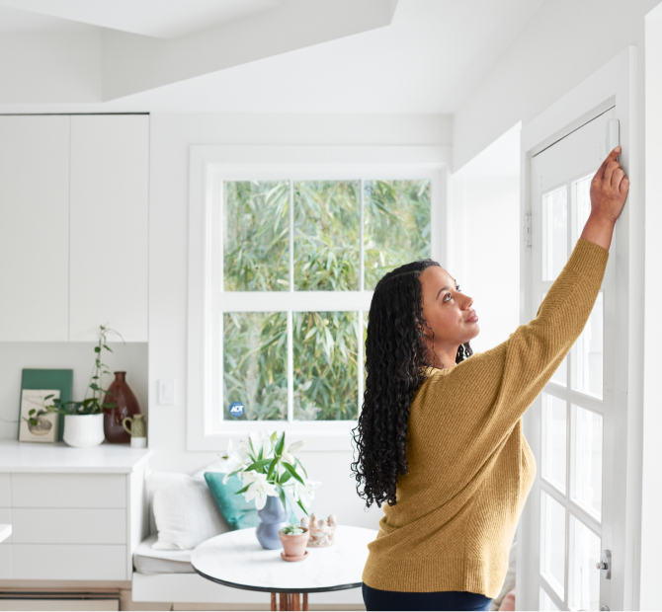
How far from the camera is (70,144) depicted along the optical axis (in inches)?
115

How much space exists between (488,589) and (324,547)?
1.21 metres

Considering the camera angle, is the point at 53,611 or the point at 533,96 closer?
the point at 533,96

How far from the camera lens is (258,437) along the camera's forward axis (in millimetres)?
2336

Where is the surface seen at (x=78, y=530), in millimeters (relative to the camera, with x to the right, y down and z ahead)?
(-1034, 921, 2627)

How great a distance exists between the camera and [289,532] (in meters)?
2.26

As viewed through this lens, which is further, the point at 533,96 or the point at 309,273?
the point at 309,273

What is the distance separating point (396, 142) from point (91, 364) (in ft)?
6.05

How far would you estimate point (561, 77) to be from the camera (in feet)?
5.43

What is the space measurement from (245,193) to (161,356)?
2.85ft

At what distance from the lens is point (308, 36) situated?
215 centimetres

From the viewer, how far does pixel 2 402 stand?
3.18m

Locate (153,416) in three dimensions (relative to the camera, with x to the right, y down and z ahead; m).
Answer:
(-0.82, 0.51, 2.97)

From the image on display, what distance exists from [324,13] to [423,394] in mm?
1424

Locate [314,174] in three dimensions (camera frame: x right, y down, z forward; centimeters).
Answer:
(-8, -62, 303)

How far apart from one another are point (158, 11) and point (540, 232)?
62.2 inches

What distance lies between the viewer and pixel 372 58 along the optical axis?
7.34ft

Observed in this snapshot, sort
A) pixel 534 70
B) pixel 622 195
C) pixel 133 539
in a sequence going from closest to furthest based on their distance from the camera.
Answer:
pixel 622 195, pixel 534 70, pixel 133 539

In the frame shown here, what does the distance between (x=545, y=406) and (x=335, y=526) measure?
1.04 m

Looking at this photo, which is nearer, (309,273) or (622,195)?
(622,195)

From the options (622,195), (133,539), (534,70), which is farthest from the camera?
(133,539)

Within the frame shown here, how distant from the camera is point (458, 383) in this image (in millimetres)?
1230

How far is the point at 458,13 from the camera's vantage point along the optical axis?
184 centimetres
